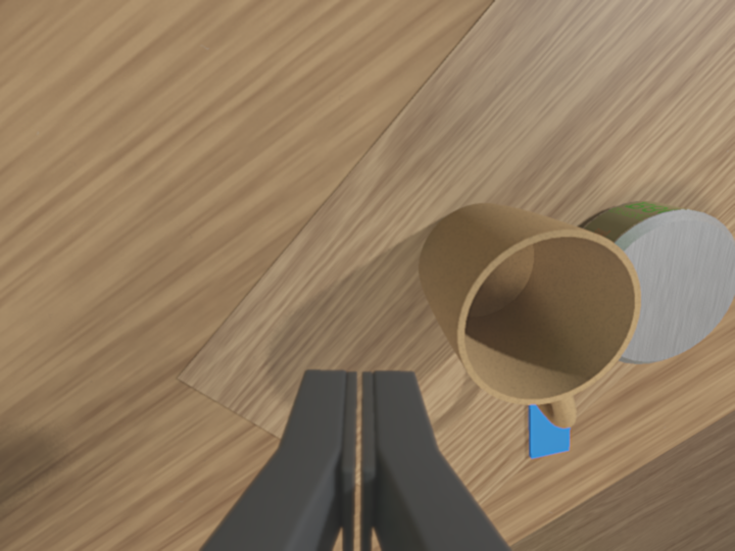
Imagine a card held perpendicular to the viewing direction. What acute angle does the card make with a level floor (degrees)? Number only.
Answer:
21
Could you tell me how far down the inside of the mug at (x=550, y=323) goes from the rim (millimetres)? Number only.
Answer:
73
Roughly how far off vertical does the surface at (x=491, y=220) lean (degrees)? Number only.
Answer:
2
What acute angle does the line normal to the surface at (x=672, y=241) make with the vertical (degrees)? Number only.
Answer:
0
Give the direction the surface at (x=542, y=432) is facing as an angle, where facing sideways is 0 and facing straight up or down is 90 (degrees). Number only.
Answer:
90
